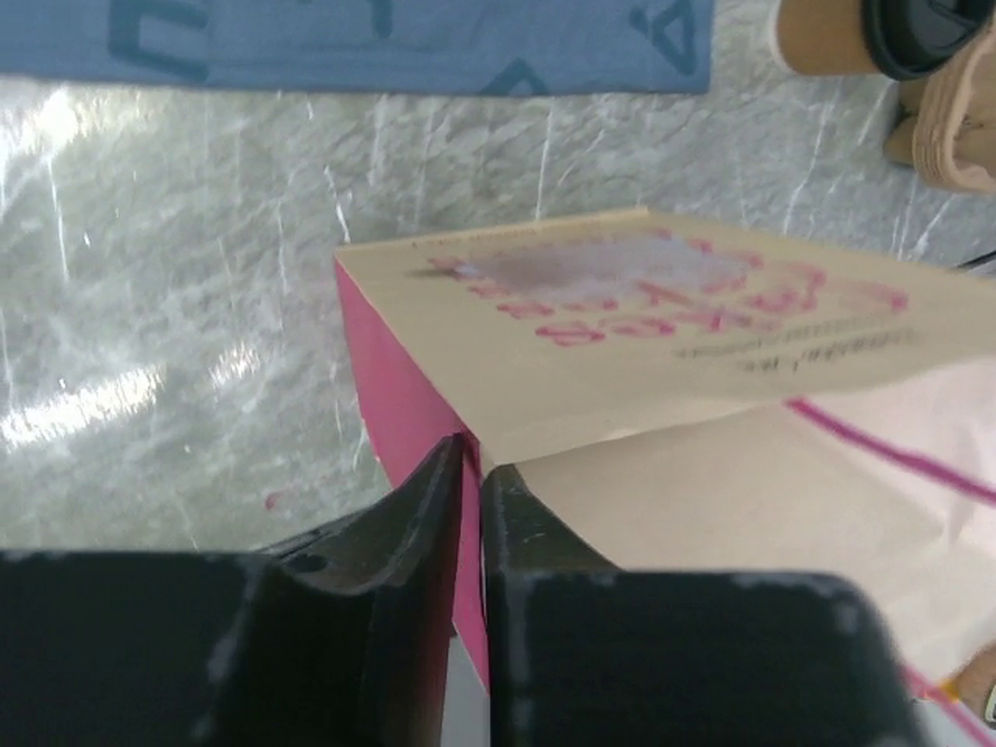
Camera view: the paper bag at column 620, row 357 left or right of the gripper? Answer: right
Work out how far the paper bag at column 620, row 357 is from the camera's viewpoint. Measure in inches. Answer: 6.9 in
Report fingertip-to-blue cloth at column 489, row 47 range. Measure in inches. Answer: 11.2 in
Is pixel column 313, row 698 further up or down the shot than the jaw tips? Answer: down
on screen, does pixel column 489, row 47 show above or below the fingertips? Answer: above
